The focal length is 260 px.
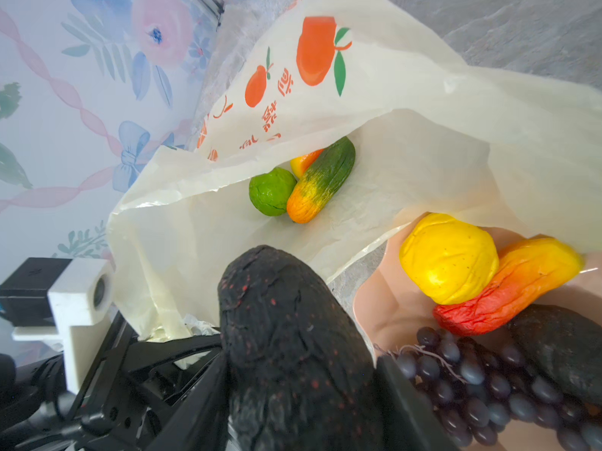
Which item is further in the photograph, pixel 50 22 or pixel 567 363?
pixel 50 22

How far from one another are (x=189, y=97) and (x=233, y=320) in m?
0.686

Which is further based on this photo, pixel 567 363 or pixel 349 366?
pixel 567 363

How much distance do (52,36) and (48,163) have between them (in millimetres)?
199

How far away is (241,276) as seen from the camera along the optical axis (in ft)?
0.326

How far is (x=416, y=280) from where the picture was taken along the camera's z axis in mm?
218

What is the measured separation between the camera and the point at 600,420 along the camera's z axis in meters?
0.181

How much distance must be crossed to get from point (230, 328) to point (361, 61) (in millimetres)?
175

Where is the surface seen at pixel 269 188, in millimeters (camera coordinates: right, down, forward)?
(-46, -49, 368)

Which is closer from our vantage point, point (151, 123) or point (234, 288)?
point (234, 288)

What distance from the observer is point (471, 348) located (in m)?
0.229

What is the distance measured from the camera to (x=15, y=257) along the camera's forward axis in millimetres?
451

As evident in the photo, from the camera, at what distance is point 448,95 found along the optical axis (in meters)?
0.125

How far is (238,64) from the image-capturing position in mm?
524

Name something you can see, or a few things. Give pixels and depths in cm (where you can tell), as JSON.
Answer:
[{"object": "long orange-green fruit", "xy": [322, 181], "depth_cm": 33.9}, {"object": "bright green round fruit", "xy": [271, 192], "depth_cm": 36.9}, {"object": "red-yellow fruit", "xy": [305, 160]}, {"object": "dark held avocado", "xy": [293, 351], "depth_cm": 7.8}]

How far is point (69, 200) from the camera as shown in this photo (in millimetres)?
493

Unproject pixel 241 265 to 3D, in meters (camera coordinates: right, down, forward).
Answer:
(-0.024, 0.015, 0.104)

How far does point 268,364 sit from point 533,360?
24.0 centimetres
